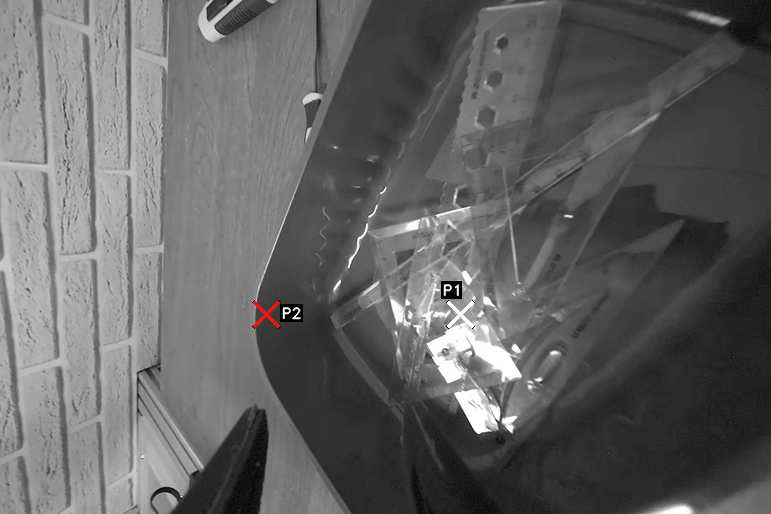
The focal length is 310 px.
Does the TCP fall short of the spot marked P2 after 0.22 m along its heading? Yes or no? No
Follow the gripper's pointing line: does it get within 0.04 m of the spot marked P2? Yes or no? No
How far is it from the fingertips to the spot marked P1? The fingertips are 0.100 m from the spot marked P1.
